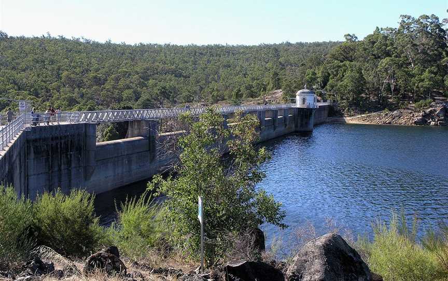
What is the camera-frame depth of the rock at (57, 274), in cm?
964.1
